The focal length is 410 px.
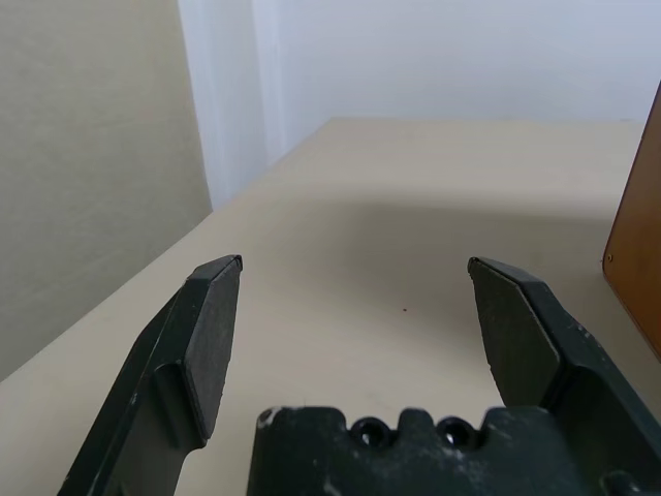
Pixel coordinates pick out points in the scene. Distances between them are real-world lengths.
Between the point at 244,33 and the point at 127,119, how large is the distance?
0.298 metres

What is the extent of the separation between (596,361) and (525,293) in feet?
0.063

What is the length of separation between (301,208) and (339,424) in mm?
355

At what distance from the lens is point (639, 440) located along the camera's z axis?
0.197ft

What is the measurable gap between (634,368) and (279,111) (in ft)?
2.564

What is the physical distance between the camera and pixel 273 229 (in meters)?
0.368

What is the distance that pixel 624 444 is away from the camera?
0.203ft

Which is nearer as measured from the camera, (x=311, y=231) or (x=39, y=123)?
(x=311, y=231)

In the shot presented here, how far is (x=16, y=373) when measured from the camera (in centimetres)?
21.9

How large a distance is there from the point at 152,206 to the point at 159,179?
0.155 ft

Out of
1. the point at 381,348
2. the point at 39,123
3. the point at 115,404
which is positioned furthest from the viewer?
the point at 39,123

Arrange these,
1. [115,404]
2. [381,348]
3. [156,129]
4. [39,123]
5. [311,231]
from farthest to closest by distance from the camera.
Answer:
[156,129] → [39,123] → [311,231] → [381,348] → [115,404]

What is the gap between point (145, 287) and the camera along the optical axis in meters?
0.290

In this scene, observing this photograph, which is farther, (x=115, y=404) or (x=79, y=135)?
(x=79, y=135)

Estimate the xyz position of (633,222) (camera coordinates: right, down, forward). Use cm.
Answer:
(19.1, -1.7, 25.5)

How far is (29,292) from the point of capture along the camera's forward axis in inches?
20.23

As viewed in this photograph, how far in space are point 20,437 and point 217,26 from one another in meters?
0.717

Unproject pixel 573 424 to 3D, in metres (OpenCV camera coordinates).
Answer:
(0.041, 0.030, 0.069)

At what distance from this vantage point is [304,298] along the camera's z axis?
0.880 feet

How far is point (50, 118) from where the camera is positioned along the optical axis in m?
0.502

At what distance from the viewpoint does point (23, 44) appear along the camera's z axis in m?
0.464

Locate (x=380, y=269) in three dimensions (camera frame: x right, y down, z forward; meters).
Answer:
(0.036, 0.014, 0.295)
